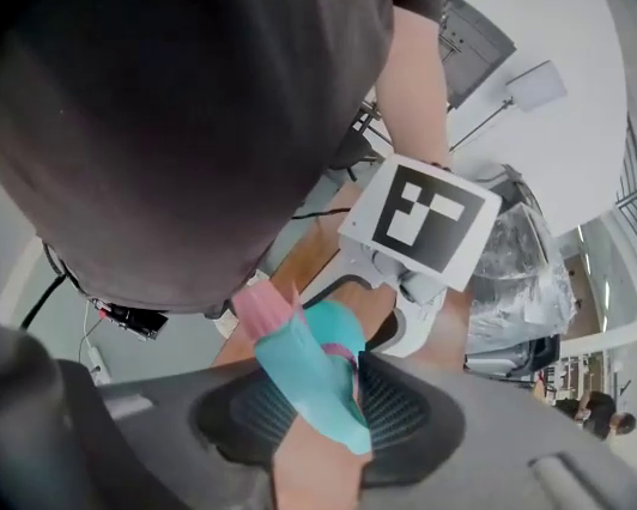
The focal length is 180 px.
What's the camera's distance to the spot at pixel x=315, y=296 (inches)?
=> About 7.3 in.
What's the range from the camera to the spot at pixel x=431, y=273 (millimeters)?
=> 100 mm, roughly.
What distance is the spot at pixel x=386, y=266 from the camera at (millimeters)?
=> Maybe 142 mm.
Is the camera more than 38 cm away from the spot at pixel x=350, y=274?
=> No.
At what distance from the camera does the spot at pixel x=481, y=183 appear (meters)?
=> Its depth is about 1.114 m.
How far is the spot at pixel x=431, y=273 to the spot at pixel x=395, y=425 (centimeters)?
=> Roughly 8.6 cm.
